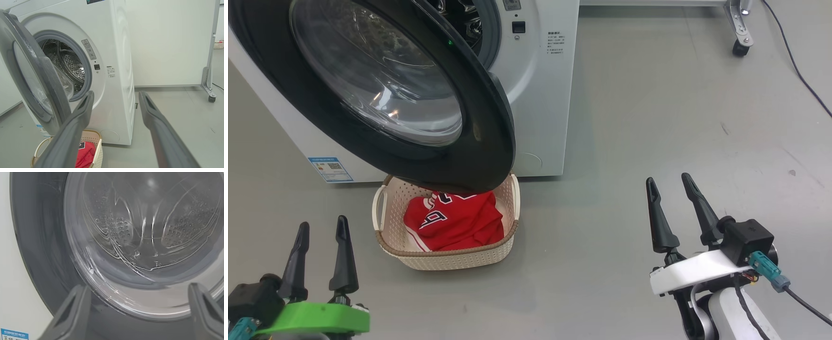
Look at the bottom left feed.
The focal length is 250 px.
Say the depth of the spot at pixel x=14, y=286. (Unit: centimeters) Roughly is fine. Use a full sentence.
The distance from the camera to the spot at pixel x=14, y=286 is 50 centimeters.
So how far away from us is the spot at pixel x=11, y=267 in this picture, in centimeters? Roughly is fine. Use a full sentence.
The spot at pixel x=11, y=267 appears at a camera distance of 48 centimeters.
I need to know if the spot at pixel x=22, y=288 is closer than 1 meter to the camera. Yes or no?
Yes.
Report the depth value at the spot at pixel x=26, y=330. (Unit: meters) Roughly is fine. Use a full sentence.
The estimated depth of the spot at pixel x=26, y=330 from the camera is 0.55 meters.
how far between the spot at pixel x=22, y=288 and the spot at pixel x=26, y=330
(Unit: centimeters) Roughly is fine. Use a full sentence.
distance from the spot at pixel x=22, y=288 to the spot at pixel x=26, y=330 is roughly 11 centimeters
